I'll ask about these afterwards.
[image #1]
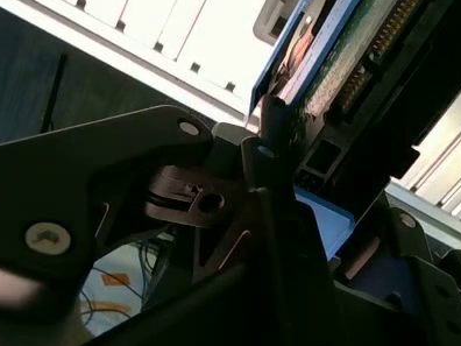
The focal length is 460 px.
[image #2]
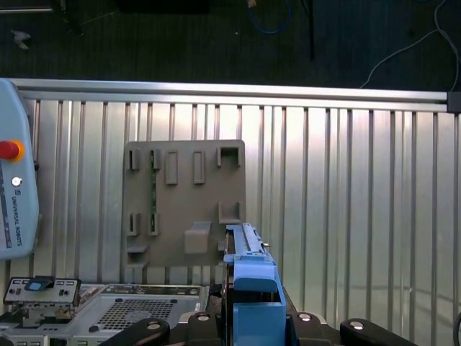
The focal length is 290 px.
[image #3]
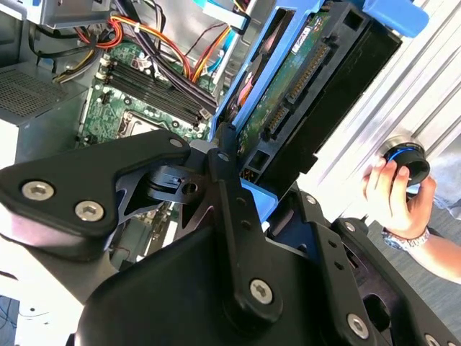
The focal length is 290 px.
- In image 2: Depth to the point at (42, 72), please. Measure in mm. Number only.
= 1320
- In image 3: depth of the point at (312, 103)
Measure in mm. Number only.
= 106
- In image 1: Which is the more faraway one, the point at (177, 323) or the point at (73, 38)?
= point at (73, 38)
